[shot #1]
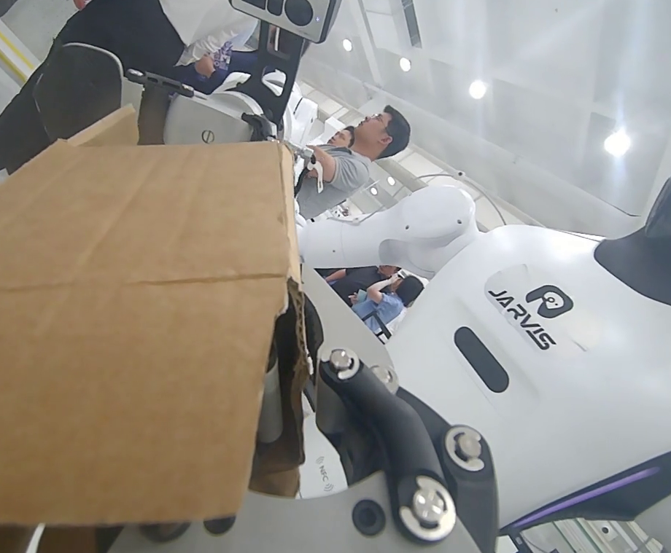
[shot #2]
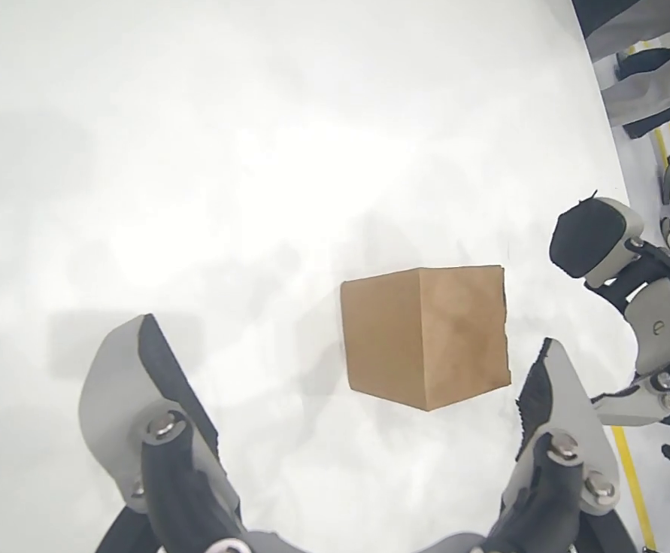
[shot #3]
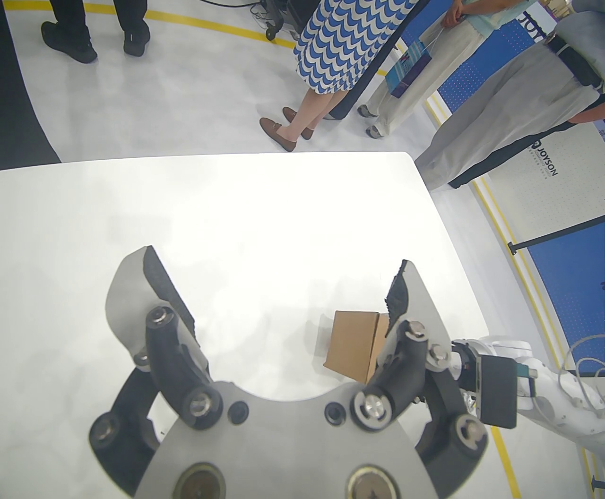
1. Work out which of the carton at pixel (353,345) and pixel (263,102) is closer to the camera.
carton at pixel (353,345)
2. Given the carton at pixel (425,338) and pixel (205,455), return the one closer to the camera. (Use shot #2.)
pixel (205,455)
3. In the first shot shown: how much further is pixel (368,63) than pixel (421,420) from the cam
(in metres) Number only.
5.91
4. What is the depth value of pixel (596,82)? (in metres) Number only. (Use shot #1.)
3.73
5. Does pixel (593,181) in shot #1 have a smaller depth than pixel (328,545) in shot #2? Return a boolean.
False
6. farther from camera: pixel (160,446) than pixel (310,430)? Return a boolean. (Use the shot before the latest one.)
False
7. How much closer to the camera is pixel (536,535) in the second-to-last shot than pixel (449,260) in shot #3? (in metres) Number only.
0.56
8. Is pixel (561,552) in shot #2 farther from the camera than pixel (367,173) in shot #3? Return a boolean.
False
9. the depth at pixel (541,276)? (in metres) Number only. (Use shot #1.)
0.33
